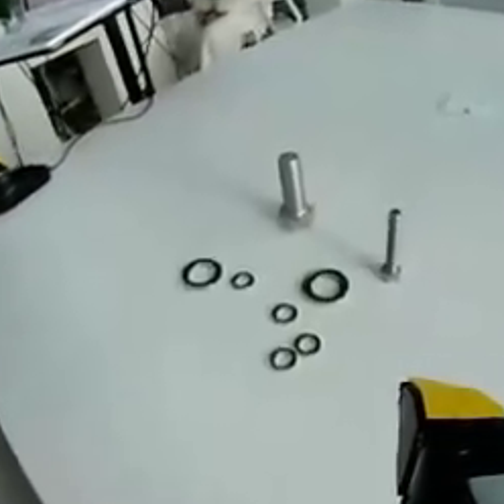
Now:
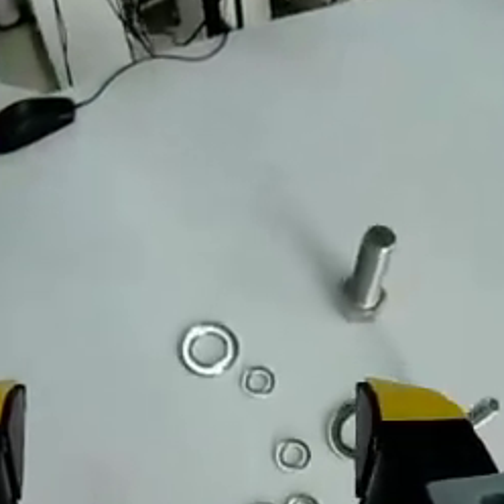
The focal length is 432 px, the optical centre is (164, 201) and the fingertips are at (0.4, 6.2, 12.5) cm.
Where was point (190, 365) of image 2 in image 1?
[190, 287]
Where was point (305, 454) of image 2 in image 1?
[293, 309]
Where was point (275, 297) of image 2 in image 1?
[237, 232]
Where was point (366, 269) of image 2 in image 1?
[289, 185]
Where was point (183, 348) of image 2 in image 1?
[183, 279]
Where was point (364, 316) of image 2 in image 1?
[302, 222]
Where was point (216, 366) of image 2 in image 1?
[209, 282]
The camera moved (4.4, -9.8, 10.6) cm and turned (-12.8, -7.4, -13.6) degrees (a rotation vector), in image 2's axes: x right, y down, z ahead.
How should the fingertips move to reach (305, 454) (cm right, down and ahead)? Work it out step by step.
In image 1: (293, 309)
Lens distortion: too large to triangulate
Depth by eye ≈ 19.3 cm
Right of the camera ≈ 7.5 cm
Down from the camera ≈ 13.4 cm
From the fingertips = (right, down, depth) - fingertips = (7.5, 13.4, 19.3) - (0.4, 6.2, 12.5) = (7.1, 7.2, 6.8) cm
Between the fingers? no
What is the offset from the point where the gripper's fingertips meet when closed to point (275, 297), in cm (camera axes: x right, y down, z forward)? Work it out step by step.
In image 1: (237, 232)
Lens distortion: small
With the camera's turn undone = (237, 232) rotated by (12.8, 7.4, 13.6) degrees = (298, 159)
Parallax in y = 159 - 297 = -138 px
Pixels from centre = 159 - 201 = -42 px
Depth = (focal length * move down - pixels from centre * move ahead) / parallax = (432 * (-9.8) - (-42) * 10.6) / (-138) = (-4233.6 - (-445.2)) / (-138) = -3788.4 / (-138) = 27.5 cm
Right of the camera ≈ 7.3 cm
Down from the camera ≈ 6.3 cm
From the fingertips = (right, down, depth) - fingertips = (7.3, 6.3, 27.5) - (0.4, 6.2, 12.5) = (6.9, 0.1, 15.0) cm
Between the fingers? no
